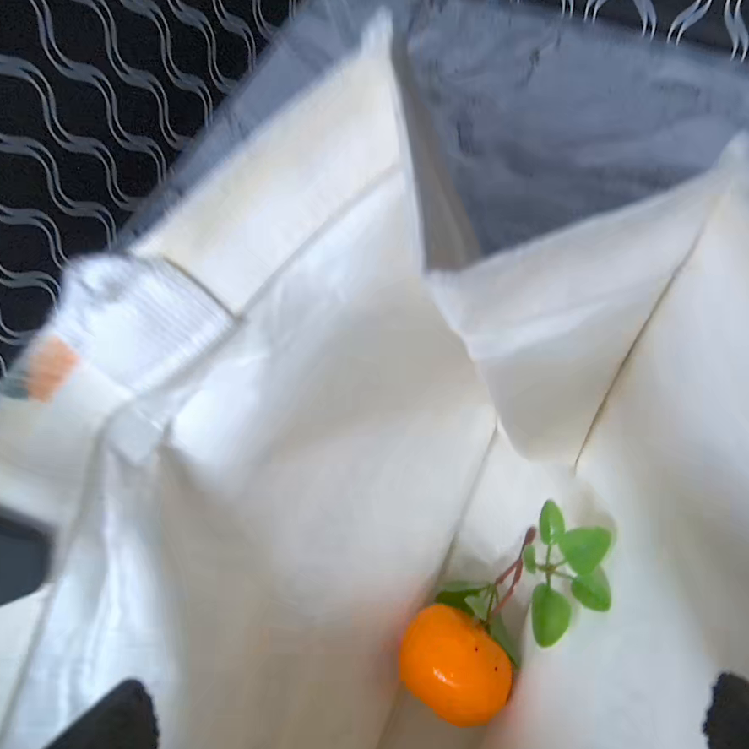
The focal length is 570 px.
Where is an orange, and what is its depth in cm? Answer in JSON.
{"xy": [452, 662], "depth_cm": 28.4}
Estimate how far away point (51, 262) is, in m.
0.54
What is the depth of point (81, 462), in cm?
16.9
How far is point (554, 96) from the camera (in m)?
0.49
